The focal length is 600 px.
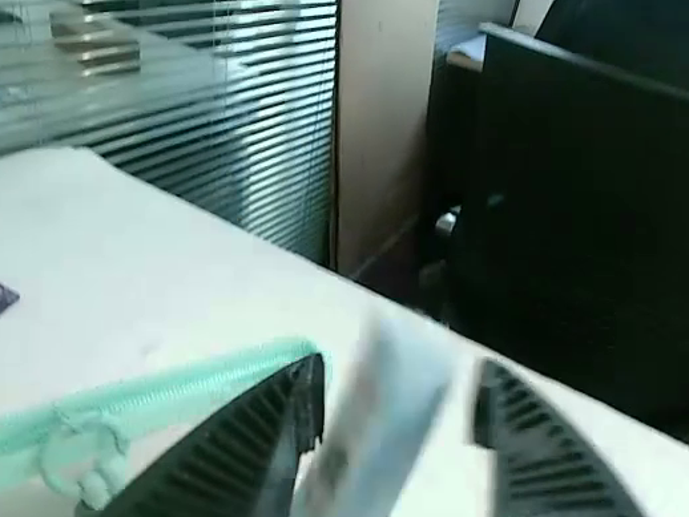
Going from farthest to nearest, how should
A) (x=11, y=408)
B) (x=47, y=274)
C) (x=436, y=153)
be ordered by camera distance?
(x=436, y=153)
(x=47, y=274)
(x=11, y=408)

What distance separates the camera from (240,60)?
982 millimetres

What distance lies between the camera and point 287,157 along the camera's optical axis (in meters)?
1.165

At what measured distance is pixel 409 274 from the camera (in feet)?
5.335

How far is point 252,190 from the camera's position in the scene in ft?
3.659

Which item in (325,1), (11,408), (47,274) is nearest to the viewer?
(11,408)

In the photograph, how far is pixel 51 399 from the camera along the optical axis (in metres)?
0.447

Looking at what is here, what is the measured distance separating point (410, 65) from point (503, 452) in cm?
125.0

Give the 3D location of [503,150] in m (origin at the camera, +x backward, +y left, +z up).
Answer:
(-0.762, -0.203, 0.138)

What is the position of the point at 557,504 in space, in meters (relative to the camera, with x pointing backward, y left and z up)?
(-0.084, -0.030, -0.035)

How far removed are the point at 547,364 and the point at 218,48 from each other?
0.683 metres

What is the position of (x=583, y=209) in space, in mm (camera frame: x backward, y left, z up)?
(-736, -297, 61)

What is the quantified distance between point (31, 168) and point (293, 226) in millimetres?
608

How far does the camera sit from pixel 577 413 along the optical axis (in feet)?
1.645

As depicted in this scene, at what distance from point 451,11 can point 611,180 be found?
2.656 ft

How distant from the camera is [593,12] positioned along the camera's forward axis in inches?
28.97

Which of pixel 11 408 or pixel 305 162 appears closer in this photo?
pixel 11 408

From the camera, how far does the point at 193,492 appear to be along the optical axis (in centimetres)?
8.8

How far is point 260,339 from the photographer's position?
528mm

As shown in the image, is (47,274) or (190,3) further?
(190,3)

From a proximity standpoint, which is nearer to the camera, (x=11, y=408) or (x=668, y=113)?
(x=11, y=408)

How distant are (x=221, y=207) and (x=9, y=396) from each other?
653 millimetres

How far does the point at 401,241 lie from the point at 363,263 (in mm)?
193
